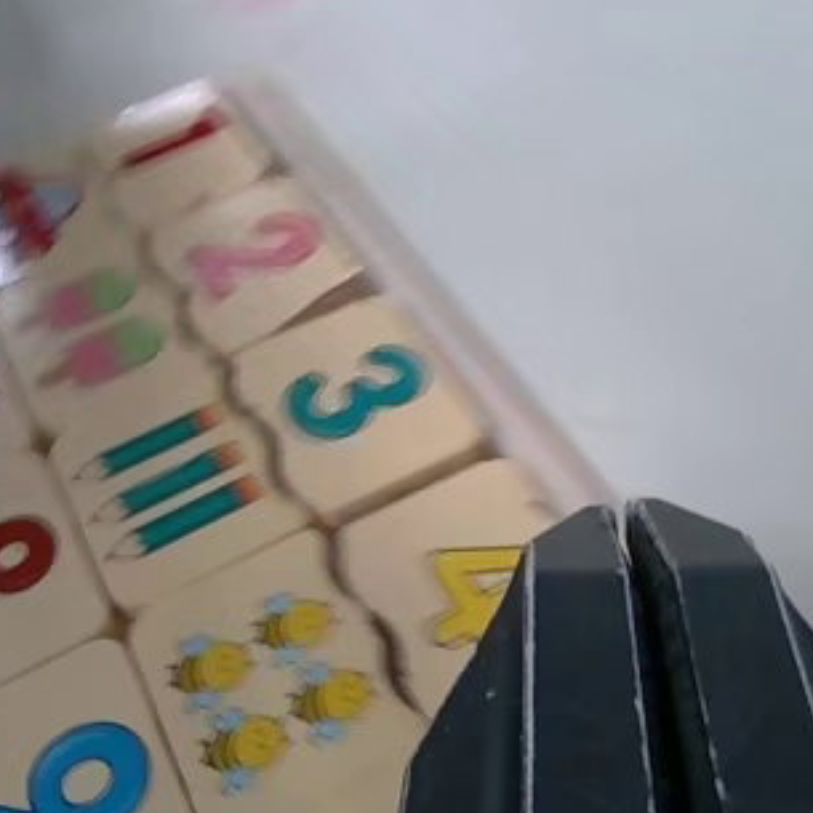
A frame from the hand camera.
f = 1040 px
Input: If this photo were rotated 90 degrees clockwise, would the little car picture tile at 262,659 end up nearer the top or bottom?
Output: Top.
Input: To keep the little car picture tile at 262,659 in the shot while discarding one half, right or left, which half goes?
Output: Right.
